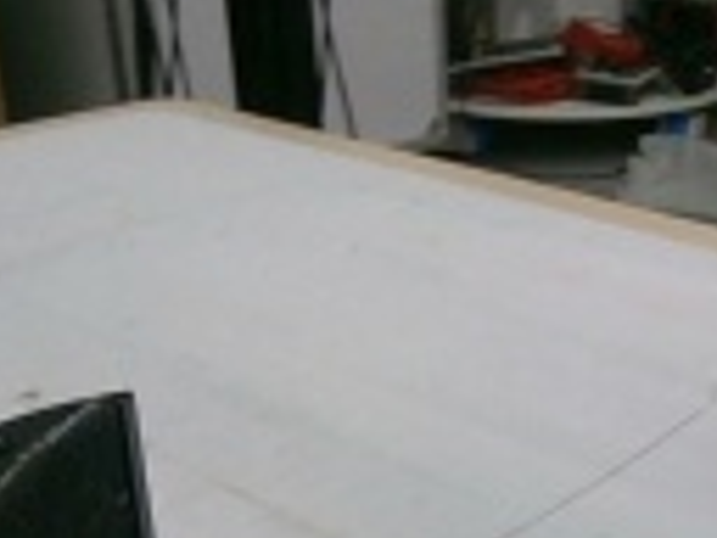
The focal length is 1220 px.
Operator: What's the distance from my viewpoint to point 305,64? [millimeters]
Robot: Point 305,64 sits about 1577 millimeters away.
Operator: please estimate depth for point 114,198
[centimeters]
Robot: Roughly 58.8 centimeters from the viewpoint.
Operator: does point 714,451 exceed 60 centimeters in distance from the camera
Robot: no
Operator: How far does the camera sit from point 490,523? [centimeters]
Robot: About 30.3 centimeters from the camera.
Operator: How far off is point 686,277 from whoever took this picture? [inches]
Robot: Somewhere near 18.0 inches.
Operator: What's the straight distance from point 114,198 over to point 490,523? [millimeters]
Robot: Roughly 331 millimeters.
